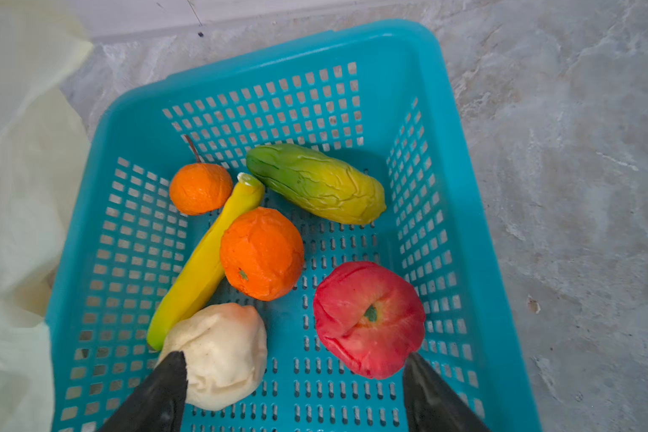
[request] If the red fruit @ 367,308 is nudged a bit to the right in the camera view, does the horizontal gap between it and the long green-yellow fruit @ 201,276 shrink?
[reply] no
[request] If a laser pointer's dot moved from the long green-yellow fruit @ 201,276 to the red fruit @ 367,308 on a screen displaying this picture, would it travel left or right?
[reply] right
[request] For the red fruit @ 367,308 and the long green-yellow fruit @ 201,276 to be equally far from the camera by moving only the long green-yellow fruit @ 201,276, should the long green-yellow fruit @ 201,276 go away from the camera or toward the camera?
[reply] toward the camera
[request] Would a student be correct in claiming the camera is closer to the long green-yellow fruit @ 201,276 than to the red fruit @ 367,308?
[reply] no
